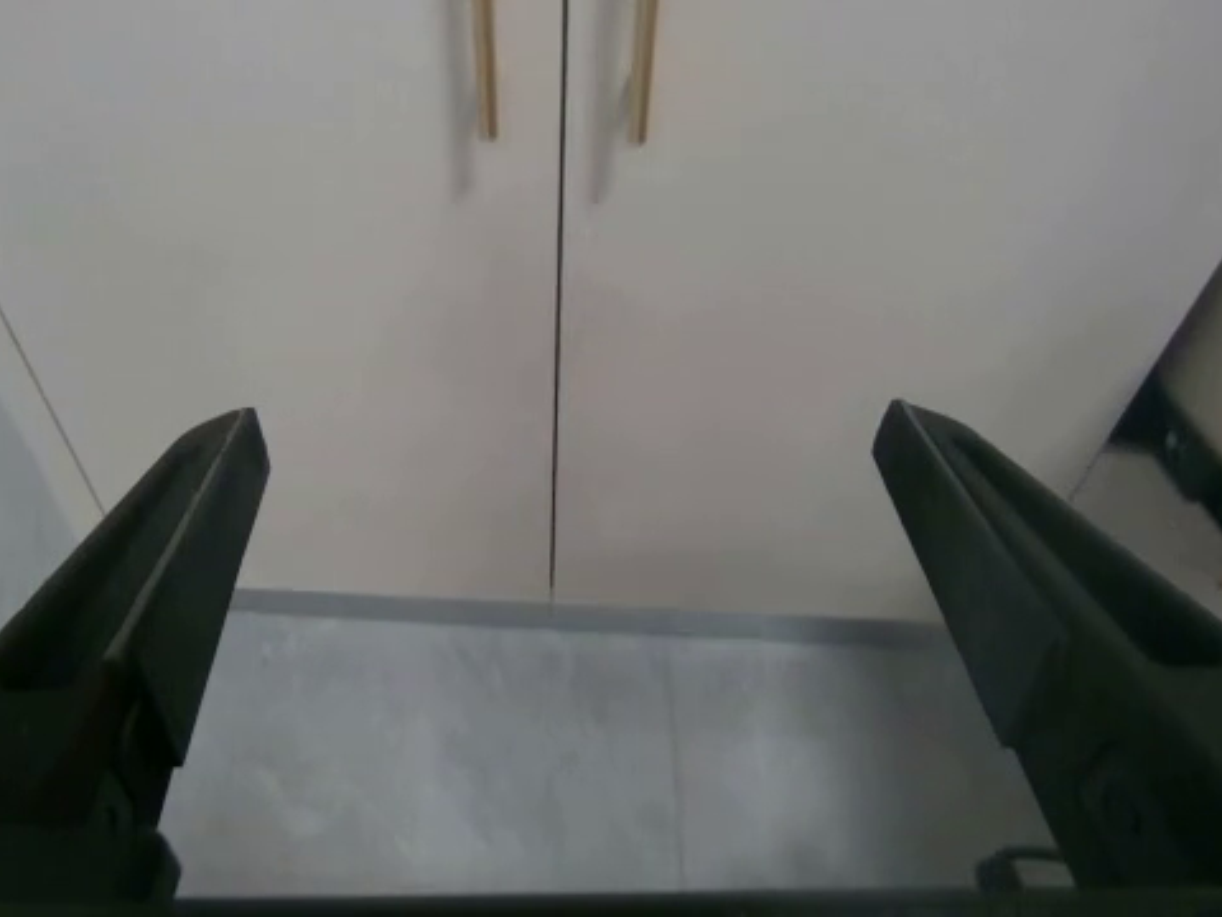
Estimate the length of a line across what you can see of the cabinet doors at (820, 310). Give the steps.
Real span ≈ 41.5 cm
Edges: (563, 310), (1182, 310)
Span in the image = 1182 − 563 = 619 px
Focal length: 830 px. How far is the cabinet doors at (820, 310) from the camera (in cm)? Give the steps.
Distance = focal length × real span / span in the image = 830 × 41.5 / 619 = 55.6 cm
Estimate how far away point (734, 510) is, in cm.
71.0
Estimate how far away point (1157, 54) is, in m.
0.440
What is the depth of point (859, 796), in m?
0.784
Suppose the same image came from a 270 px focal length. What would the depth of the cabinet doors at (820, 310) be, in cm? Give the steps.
Distance = focal length × real span / span in the image = 270 × 41.5 / 619 = 18.1 cm
